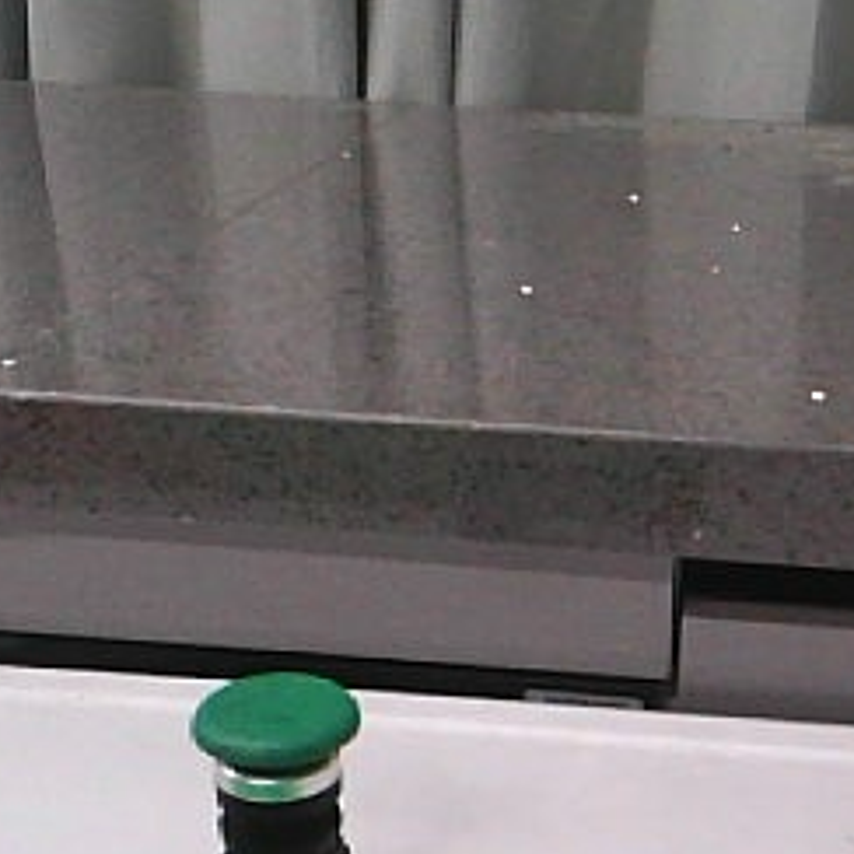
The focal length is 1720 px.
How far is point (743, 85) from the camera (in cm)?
97.8
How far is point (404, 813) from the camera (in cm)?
50.3
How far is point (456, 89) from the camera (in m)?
1.012
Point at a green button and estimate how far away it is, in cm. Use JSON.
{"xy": [271, 722], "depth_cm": 39.5}
